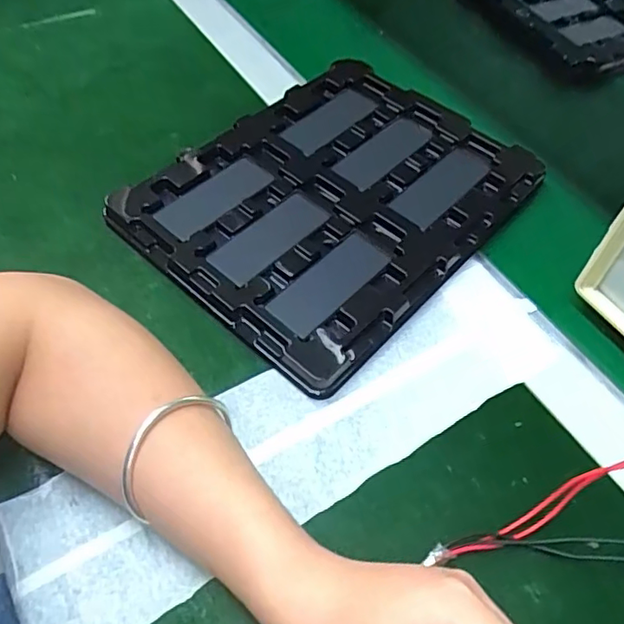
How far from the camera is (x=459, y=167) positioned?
0.453 meters

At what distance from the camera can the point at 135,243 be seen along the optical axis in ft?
1.325

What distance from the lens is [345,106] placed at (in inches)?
19.49

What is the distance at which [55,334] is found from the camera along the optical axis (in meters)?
0.288

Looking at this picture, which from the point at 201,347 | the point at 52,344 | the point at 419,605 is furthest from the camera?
the point at 201,347

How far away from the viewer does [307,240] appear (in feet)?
1.339

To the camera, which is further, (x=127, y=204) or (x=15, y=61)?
(x=15, y=61)

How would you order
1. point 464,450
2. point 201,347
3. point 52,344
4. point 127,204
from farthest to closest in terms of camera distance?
1. point 127,204
2. point 201,347
3. point 464,450
4. point 52,344

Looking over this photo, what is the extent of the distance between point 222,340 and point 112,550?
0.133m

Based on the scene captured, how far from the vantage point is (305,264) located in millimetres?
400

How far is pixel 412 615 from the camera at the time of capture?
0.218 meters

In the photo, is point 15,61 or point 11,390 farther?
point 15,61

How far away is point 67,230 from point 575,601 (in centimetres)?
39.3

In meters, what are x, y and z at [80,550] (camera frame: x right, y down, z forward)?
(-0.117, 0.121, 0.297)

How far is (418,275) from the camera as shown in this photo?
0.395m

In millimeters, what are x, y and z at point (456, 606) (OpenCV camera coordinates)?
(55, 112, 220)

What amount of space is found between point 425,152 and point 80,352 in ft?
1.038

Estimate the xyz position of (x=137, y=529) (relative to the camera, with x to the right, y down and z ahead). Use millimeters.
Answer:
(-91, 113, 304)

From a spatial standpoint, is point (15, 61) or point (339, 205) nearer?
point (339, 205)

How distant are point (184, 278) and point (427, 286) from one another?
169 mm

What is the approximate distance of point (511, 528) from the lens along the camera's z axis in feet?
1.013

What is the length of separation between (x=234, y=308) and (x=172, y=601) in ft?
0.554

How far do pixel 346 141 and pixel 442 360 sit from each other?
0.213 m
